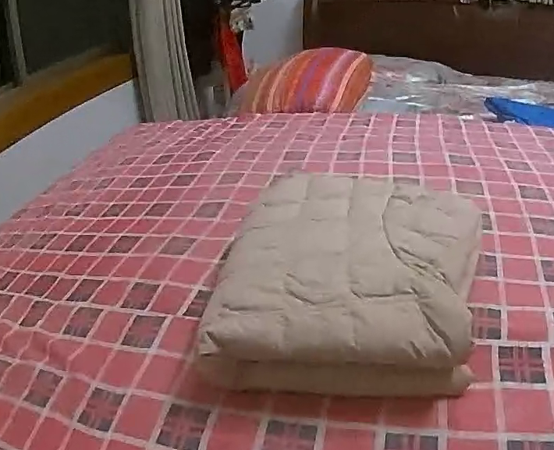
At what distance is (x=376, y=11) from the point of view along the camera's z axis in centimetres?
282.6

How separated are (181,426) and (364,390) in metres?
0.16

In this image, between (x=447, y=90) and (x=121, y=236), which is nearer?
(x=121, y=236)

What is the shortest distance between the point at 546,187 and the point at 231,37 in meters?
2.29

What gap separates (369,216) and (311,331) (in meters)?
0.16

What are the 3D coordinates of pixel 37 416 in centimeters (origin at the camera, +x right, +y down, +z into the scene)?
(-25.6, 17.2, 42.4)

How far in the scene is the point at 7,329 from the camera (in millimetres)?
574

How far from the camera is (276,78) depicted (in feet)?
6.21

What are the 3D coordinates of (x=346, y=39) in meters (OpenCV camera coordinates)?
(0.375, -1.218, 2.977)

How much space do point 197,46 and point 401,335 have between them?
2.54 metres

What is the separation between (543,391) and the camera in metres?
0.34

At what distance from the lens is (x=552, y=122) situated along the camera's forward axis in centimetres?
168.1

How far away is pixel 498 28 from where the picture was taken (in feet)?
8.41

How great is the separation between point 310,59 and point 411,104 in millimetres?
536

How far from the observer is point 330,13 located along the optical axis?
2.94 meters

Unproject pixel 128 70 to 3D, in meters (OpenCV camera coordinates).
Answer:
(-0.759, -0.773, 2.230)

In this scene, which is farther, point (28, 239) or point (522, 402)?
point (28, 239)

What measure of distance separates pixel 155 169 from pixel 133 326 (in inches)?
20.46

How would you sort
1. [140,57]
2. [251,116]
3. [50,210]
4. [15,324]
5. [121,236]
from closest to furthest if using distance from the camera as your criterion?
[15,324]
[121,236]
[50,210]
[251,116]
[140,57]

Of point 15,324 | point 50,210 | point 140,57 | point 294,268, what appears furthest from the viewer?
point 140,57

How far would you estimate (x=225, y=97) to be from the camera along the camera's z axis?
2.78 metres

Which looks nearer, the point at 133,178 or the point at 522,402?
the point at 522,402

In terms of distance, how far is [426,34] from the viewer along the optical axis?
9.075 ft
